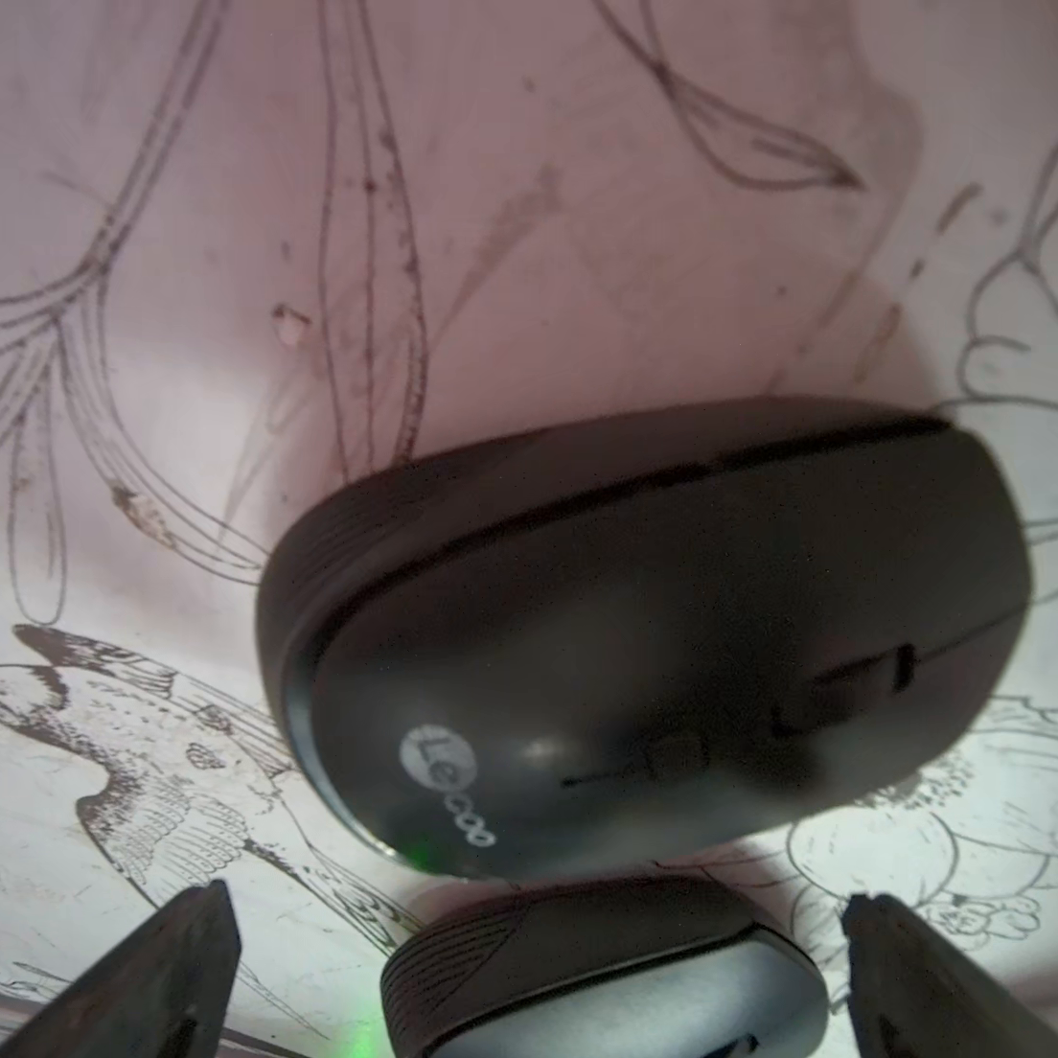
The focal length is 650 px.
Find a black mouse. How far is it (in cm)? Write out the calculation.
Position in the image: (606, 1003)
Endpoints: (394, 1050), (809, 959)
Apparent size = √((809 - 394)² + (1050 - 959)²) = 425 px
Real size ≈ 8.7 cm
Distance from the camera = focal length × real size / apparent size = 650 × 8.7 / 425 = 13.3 cm
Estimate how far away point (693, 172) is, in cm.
6.7
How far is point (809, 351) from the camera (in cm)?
7.5
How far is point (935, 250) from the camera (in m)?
0.07
